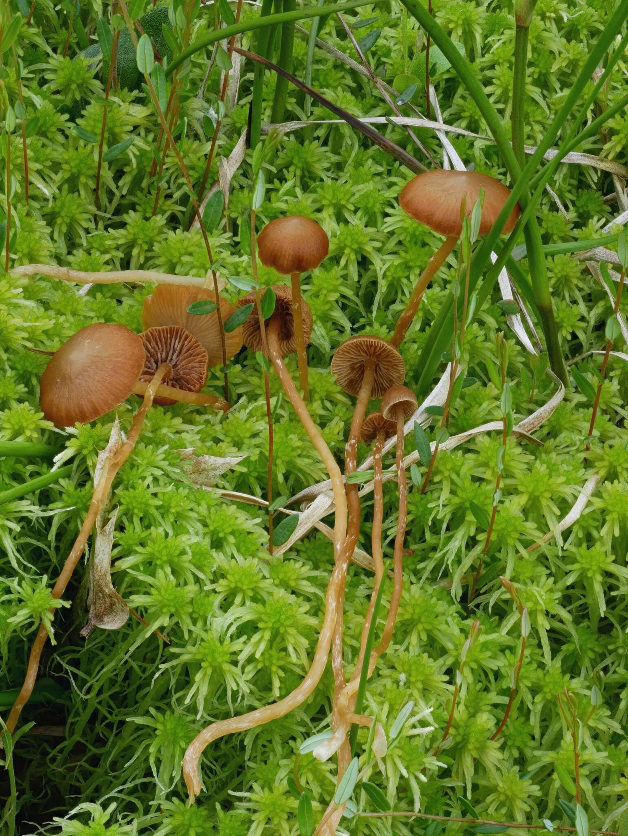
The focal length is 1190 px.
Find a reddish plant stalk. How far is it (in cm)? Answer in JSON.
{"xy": [266, 376], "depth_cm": 25.1}
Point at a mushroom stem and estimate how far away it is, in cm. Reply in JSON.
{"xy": [330, 592], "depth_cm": 24.3}
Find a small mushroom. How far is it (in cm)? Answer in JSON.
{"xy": [397, 414], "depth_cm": 25.9}
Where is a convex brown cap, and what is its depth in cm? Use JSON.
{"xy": [449, 196], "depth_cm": 24.5}
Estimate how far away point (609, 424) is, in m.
0.275
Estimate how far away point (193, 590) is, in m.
0.242
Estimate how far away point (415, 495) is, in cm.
26.5
